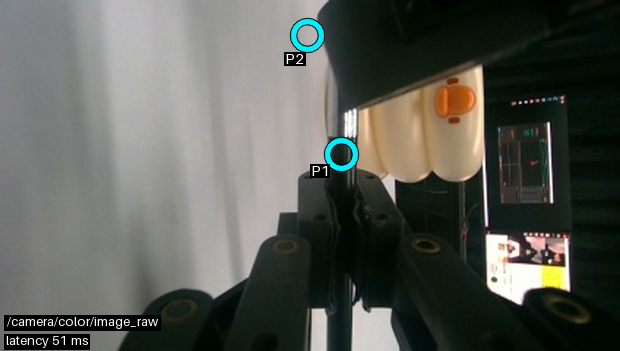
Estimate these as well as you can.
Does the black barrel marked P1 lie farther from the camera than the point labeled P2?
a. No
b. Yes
a. No
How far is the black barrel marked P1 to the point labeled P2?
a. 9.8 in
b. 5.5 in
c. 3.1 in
b. 5.5 in
